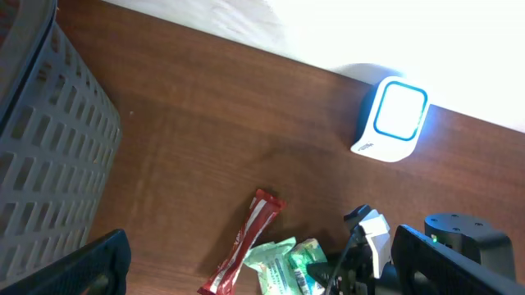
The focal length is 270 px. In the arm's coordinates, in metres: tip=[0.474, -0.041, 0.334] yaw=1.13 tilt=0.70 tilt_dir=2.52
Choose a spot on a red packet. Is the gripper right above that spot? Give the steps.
Red packet: pixel (267, 206)
Going straight down, the gripper lands at: (231, 217)
Gap right in the image: about 0.058 m
Gap up in the image: about 0.020 m
Image right, in the arm's axes = (cos(yaw), sin(yaw)) = (cos(1.13), sin(1.13)) = (0.427, 0.904)
Image up, in the arm's axes = (-sin(yaw), cos(yaw)) = (-0.904, 0.427)
Move = gap right * image right + gap up * image up = 0.058 * (0.427, 0.904) + 0.020 * (-0.904, 0.427) = (0.007, 0.061) m
New position = tip + move = (0.474, -0.041) + (0.007, 0.061) = (0.481, 0.020) m
Distance to move = sqrt(0.007^2 + 0.061^2) = 0.061 m
Lined up (within 0.02 m)? 0.061 >= 0.02, so no
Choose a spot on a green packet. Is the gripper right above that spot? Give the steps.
Green packet: pixel (267, 259)
Going straight down, the gripper lands at: (231, 217)
Gap right in the image: about 0.055 m
Gap up in the image: about -0.060 m
Image right, in the arm's axes = (cos(yaw), sin(yaw)) = (cos(1.13), sin(1.13)) = (0.427, 0.904)
Image up, in the arm's axes = (-sin(yaw), cos(yaw)) = (-0.904, 0.427)
Move = gap right * image right + gap up * image up = 0.055 * (0.427, 0.904) + (-0.060) * (-0.904, 0.427) = (0.078, 0.024) m
New position = tip + move = (0.474, -0.041) + (0.078, 0.024) = (0.552, -0.017) m
Distance to move = sqrt(0.078^2 + 0.024^2) = 0.082 m
Lined up (within 0.02 m)? 0.082 >= 0.02, so no
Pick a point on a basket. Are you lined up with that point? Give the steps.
Basket: pixel (61, 134)
Going straight down, the gripper lands at: (231, 217)
Gap right in the image: about -0.170 m
Gap up in the image: about 0.081 m
Image right, in the arm's axes = (cos(yaw), sin(yaw)) = (cos(1.13), sin(1.13)) = (0.427, 0.904)
Image up, in the arm's axes = (-sin(yaw), cos(yaw)) = (-0.904, 0.427)
Move = gap right * image right + gap up * image up = -0.170 * (0.427, 0.904) + 0.081 * (-0.904, 0.427) = (-0.146, -0.119) m
New position = tip + move = (0.474, -0.041) + (-0.146, -0.119) = (0.328, -0.160) m
Distance to move = sqrt((-0.146)^2 + (-0.119)^2) = 0.188 m
Lined up (within 0.02 m)? 0.188 >= 0.02, so no
